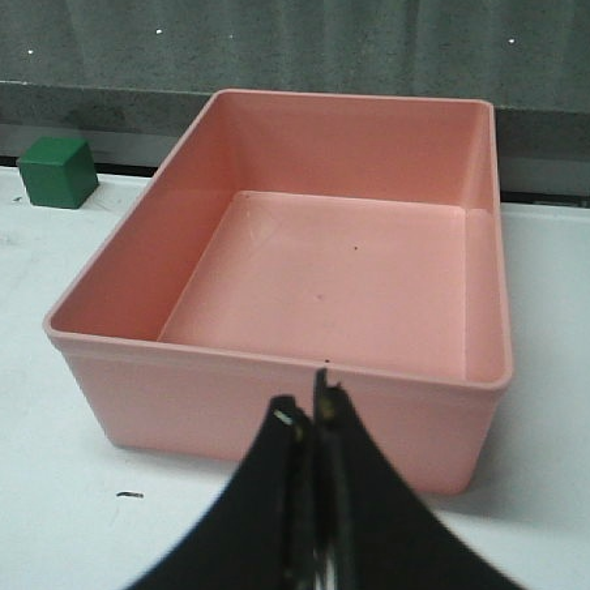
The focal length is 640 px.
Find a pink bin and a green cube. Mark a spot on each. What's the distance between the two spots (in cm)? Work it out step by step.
Pink bin: pixel (310, 232), depth ≈ 56.8 cm
Green cube: pixel (58, 170), depth ≈ 59.3 cm
Gap in the image plane ≈ 23.8 cm
Depth gap = 59.3 - 56.8 = 2.5 cm
Straight-line distance = sqrt(gap in the image plane^2 + depth gap^2) = sqrt(23.8^2 + 2.5^2) = 23.9 cm
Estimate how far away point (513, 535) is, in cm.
34.7
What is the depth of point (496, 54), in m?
0.638
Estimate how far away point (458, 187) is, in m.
0.580
